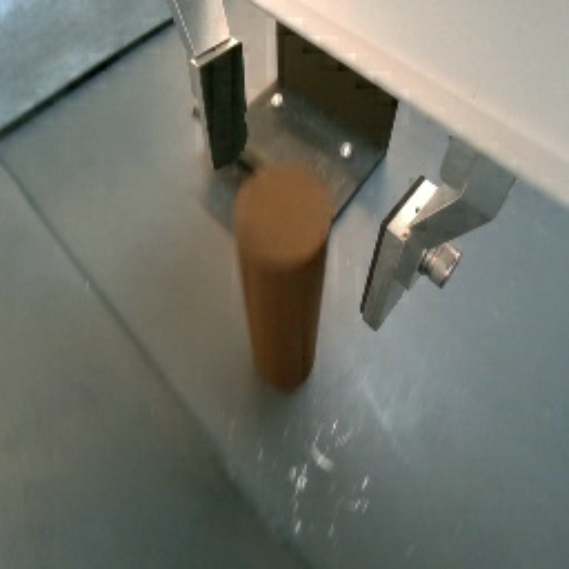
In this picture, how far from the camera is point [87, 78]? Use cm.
34.9 cm.
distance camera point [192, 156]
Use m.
0.299 m.
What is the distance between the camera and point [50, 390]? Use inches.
7.5 in.
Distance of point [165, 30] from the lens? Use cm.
38.4 cm.
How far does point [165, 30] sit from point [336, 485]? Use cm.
38.8 cm.
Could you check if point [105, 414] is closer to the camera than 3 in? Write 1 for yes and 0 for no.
0
